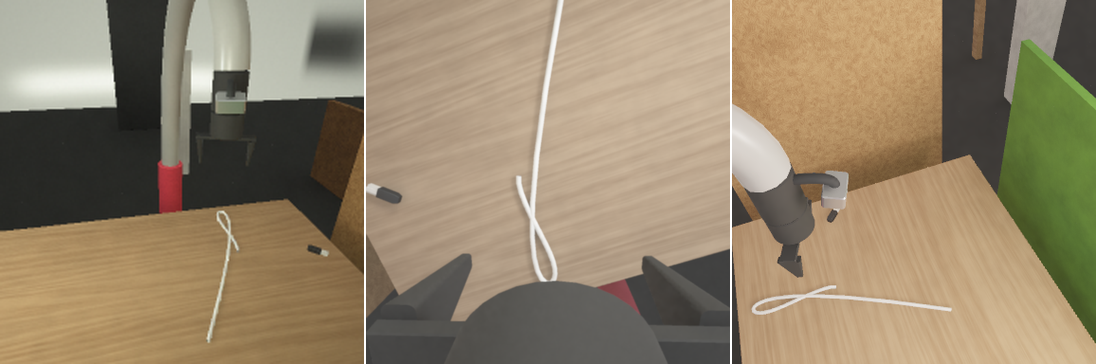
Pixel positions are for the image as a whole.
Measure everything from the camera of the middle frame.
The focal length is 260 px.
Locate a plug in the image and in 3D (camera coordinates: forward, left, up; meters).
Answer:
[384,194], at (0.356, 0.220, -0.016)

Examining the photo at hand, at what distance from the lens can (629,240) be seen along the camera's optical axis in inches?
14.68

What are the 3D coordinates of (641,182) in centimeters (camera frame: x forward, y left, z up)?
(35.4, -12.5, -0.1)

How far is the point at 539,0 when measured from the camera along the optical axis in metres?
0.309

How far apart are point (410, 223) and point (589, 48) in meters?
0.336

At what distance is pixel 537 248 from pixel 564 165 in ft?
0.420

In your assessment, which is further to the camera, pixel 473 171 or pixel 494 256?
pixel 494 256

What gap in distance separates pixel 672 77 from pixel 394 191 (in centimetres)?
39.3

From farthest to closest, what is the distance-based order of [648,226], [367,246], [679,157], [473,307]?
[367,246] → [473,307] → [648,226] → [679,157]

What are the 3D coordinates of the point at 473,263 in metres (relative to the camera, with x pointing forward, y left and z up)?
(0.388, 0.108, -0.120)

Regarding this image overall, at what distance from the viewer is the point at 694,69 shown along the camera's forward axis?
321mm

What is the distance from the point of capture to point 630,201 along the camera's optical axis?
1.181ft

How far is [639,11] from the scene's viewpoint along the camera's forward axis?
1.012ft

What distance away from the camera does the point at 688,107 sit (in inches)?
13.03

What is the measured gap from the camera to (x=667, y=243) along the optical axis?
1.221 ft

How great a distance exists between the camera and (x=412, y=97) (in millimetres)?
338

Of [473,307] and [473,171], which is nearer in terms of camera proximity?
[473,171]

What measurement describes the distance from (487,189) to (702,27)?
1.087 ft
